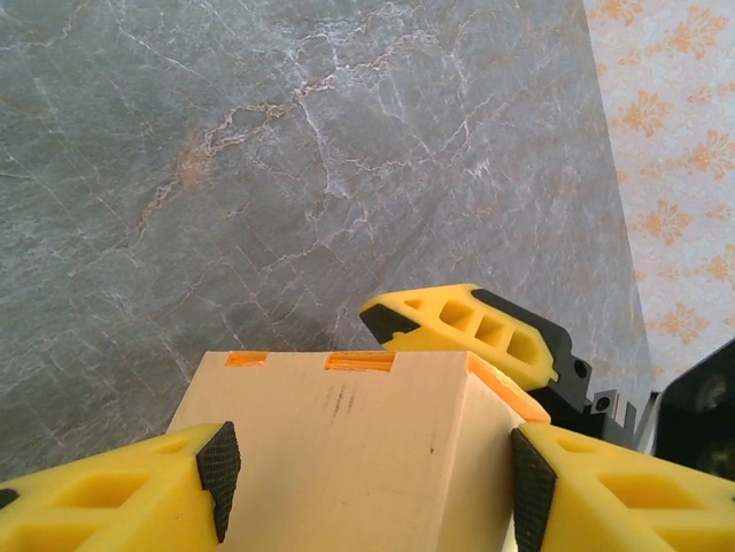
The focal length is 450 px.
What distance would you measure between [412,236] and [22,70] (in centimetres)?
17.2

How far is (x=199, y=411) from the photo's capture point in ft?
0.432

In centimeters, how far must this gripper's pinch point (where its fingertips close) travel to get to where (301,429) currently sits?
2.0

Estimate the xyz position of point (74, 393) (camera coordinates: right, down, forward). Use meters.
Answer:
(-0.079, 0.032, 0.122)

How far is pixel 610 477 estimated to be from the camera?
0.069 m

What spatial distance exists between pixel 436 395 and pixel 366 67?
189 millimetres

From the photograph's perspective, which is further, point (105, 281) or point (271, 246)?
point (271, 246)

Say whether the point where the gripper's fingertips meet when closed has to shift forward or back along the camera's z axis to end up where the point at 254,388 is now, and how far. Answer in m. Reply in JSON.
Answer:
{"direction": "forward", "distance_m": 0.031}

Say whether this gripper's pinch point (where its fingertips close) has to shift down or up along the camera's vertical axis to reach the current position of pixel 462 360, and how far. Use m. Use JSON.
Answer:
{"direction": "up", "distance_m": 0.018}

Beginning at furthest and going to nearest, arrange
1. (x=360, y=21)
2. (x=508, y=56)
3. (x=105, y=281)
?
(x=508, y=56)
(x=360, y=21)
(x=105, y=281)

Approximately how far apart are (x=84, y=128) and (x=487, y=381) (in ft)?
0.428

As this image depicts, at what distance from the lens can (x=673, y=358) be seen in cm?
59.9

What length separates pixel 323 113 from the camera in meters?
0.202

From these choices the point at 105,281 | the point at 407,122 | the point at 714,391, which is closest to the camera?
the point at 714,391

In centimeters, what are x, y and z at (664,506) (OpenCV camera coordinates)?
(4.4, 3.3, 6.4)

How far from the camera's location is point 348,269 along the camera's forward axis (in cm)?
20.4

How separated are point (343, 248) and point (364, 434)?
118mm

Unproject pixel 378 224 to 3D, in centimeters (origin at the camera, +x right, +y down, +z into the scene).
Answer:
(0.8, -2.6, 22.2)

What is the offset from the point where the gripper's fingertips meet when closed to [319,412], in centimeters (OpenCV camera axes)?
(-1.1, -0.3, 1.2)

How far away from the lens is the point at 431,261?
0.251 metres

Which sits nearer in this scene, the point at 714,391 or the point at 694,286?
the point at 714,391

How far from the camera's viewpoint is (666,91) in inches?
21.13

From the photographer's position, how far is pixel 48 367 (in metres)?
0.119

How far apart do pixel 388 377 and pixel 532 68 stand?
38.4cm

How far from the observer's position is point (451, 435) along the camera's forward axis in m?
0.082

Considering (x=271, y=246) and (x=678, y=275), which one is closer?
(x=271, y=246)

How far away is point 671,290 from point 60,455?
668mm
